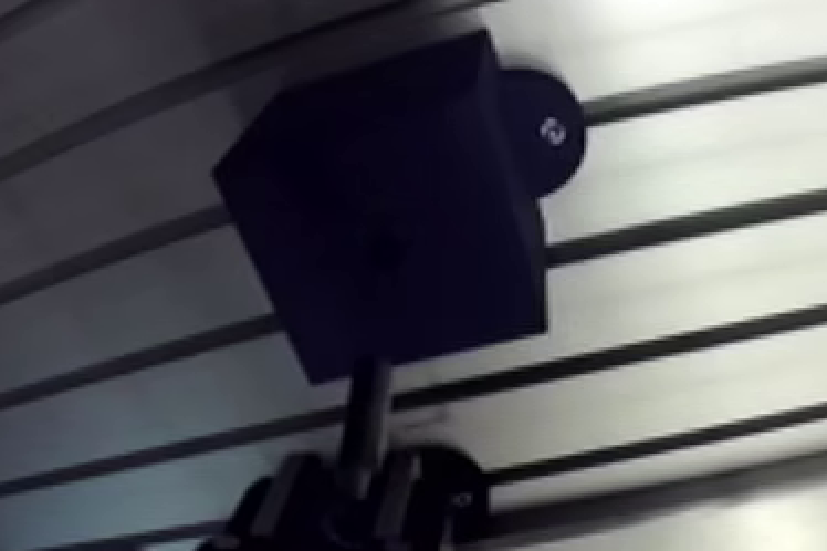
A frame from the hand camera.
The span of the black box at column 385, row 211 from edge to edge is 8 cm.
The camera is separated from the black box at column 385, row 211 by 22 cm.
